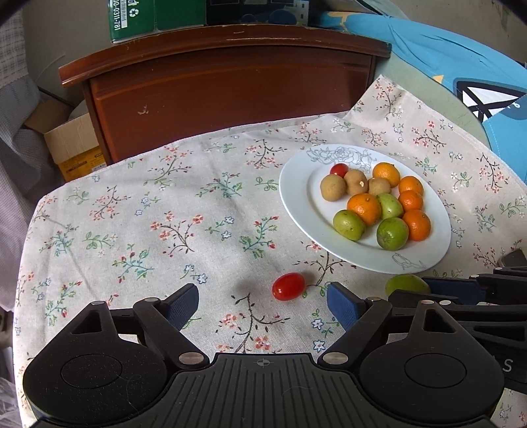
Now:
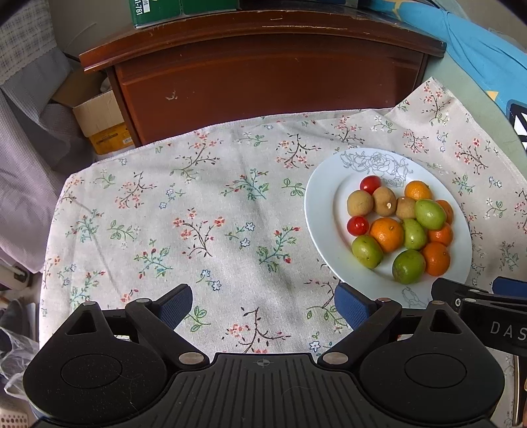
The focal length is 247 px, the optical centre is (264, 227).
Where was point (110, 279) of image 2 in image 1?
[87, 287]
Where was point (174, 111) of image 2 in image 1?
[145, 125]
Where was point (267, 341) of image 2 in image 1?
[265, 326]
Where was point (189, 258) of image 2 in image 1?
[170, 256]
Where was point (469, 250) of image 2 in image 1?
[446, 218]
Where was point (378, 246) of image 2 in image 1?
[359, 218]
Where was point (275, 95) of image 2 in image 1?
[239, 106]
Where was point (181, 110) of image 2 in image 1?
[151, 125]
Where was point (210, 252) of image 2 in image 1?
[191, 248]
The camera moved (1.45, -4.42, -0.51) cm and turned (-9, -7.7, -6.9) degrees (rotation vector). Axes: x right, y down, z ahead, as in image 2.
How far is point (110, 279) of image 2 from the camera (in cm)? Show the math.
Match in image 1: (87, 287)
Lens distortion: too large to triangulate
Depth by eye ≈ 20.4 cm
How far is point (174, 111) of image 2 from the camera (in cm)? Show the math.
Match in image 1: (145, 125)
Lens distortion: too large to triangulate
Depth by eye ≈ 27.3 cm
